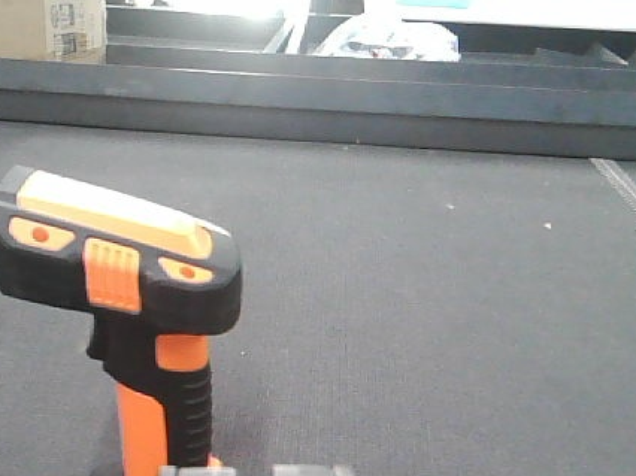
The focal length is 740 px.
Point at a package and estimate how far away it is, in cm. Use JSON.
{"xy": [382, 36], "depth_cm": 155.8}
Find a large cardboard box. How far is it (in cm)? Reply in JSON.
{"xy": [24, 24], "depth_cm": 92.3}
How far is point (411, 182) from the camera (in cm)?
81.0
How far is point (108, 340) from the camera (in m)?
0.323
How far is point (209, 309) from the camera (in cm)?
29.6
